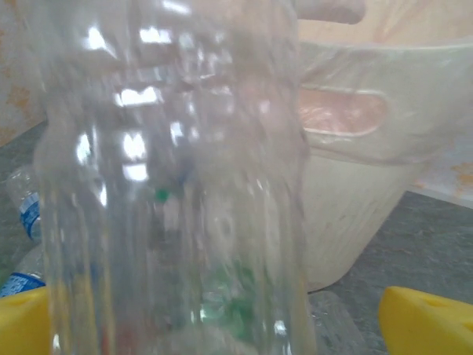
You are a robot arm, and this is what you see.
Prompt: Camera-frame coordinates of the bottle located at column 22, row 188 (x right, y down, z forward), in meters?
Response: (-0.281, 0.003, 0.421)

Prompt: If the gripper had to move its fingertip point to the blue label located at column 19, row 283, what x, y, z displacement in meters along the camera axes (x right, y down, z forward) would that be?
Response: (-0.217, 0.067, 0.225)

